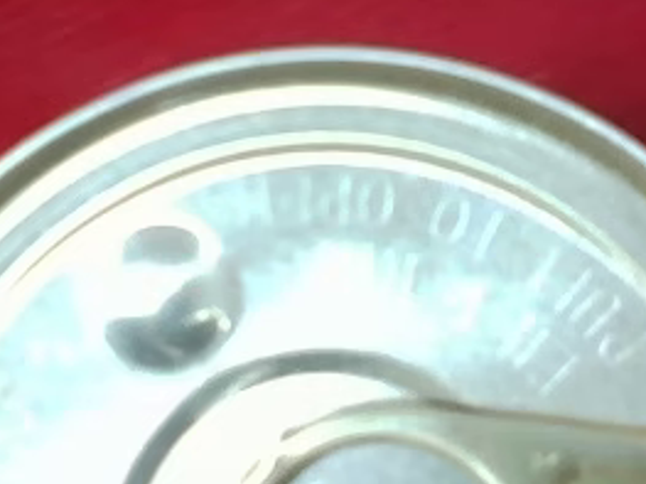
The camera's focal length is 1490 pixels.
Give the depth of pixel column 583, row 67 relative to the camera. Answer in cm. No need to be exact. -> Maybe 20 centimetres.
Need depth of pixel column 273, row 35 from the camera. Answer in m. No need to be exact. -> 0.20 metres, roughly.
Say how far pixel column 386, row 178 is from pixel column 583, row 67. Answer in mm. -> Straight line: 107 millimetres.
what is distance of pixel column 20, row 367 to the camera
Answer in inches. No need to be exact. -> I'd say 4 inches.
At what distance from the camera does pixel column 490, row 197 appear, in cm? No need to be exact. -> It's roughly 10 centimetres from the lens.
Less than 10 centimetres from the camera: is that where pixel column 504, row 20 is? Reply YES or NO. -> NO
